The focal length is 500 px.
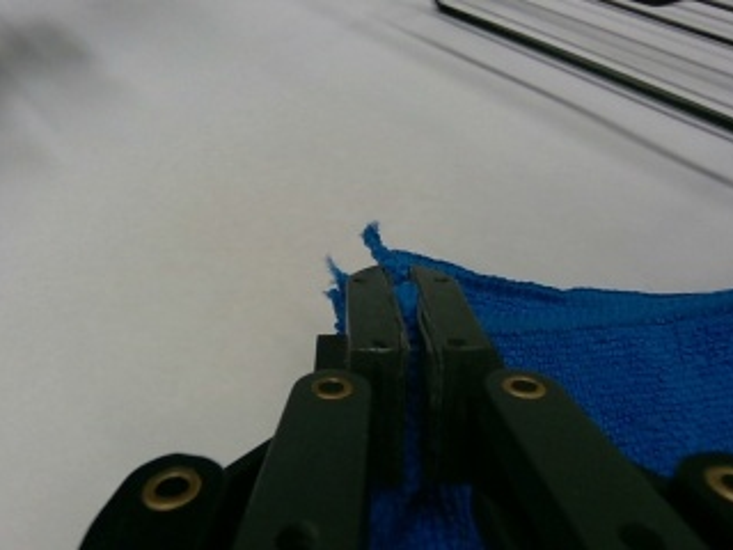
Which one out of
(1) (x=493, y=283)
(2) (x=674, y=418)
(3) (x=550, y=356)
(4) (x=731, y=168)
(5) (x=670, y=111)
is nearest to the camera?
(2) (x=674, y=418)

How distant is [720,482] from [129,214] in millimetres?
222

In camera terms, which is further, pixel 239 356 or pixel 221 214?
pixel 221 214

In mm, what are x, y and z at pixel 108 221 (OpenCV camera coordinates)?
(-114, -24, 216)

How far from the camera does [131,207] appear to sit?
0.22 metres

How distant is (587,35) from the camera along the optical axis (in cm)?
24.8

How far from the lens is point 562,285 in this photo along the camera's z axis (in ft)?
0.56

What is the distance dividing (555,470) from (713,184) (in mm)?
182

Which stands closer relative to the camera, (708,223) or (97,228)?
(708,223)

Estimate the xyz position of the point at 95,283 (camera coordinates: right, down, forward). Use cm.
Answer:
(-11.0, 0.3, 19.8)

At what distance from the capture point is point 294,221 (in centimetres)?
20.3

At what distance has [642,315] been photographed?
15.0 centimetres

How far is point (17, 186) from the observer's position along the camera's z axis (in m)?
0.24

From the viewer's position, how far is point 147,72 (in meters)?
0.28

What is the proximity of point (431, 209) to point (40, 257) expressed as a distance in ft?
0.55

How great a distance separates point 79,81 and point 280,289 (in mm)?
207

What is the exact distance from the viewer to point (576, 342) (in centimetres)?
14.7

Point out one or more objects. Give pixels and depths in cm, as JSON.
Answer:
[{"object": "blue cloth", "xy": [670, 354], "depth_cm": 13.6}]
